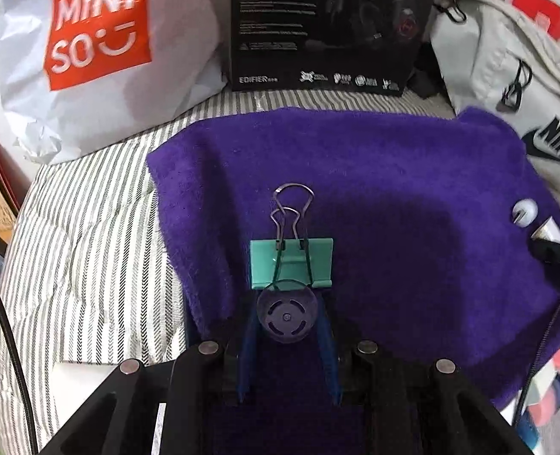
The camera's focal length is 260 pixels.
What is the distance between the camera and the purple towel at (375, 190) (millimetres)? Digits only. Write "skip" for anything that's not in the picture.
175

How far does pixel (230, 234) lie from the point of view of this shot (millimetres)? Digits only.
142

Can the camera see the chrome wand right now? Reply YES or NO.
NO

